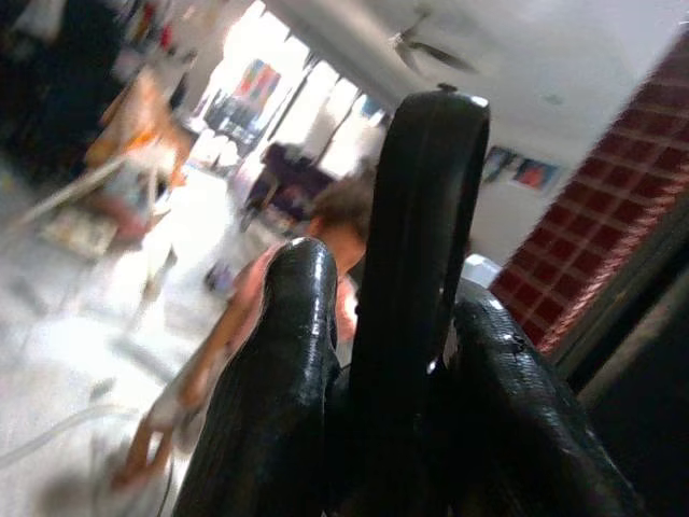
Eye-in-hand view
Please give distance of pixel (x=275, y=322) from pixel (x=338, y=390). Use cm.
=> 1.5 cm
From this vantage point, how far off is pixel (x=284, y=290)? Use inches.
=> 3.2 in
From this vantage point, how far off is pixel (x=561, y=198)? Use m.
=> 0.824 m
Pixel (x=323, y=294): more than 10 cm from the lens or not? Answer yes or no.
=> No
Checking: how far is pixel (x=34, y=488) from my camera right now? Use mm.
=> 1032 mm
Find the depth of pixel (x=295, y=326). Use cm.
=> 7.1 cm
